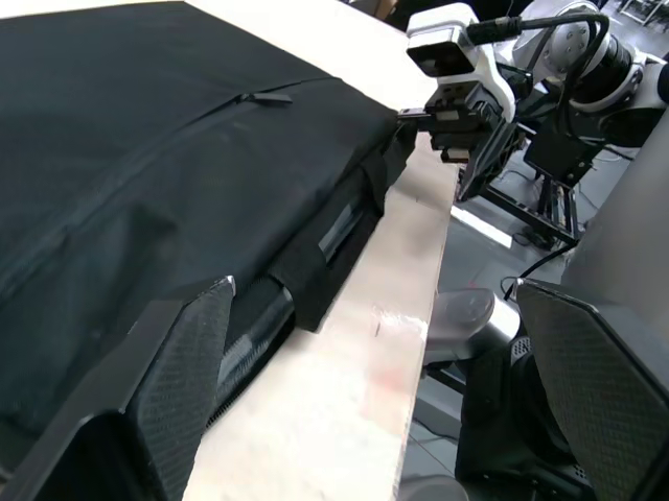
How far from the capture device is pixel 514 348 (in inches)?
15.32

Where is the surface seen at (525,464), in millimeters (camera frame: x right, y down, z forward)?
(152, 172, 326)

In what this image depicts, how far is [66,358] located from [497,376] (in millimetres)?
357

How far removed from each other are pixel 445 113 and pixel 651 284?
184 millimetres

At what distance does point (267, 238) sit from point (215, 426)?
9.7 centimetres

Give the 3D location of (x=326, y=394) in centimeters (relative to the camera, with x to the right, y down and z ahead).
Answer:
(-0.4, 7.9, 22.7)

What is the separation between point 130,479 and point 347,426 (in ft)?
0.565

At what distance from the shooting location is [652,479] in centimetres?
6.2

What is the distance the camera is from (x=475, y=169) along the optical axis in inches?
12.65

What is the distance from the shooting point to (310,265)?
232mm

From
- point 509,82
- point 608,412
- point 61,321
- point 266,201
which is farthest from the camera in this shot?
point 509,82

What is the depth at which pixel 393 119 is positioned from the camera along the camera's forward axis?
360 mm

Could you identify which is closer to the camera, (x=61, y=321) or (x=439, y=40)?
(x=61, y=321)

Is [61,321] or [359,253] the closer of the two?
[61,321]

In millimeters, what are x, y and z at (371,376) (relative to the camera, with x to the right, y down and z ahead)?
(22, 74, 243)

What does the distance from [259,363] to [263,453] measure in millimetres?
42

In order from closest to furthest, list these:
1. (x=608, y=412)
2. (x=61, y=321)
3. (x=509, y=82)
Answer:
(x=608, y=412) < (x=61, y=321) < (x=509, y=82)

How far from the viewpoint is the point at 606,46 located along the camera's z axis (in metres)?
0.337

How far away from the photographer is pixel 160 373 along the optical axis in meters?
0.063

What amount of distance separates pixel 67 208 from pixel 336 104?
231 mm

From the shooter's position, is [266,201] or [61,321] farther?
[266,201]

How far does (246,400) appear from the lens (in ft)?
0.693

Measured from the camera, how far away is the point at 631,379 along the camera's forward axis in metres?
0.064
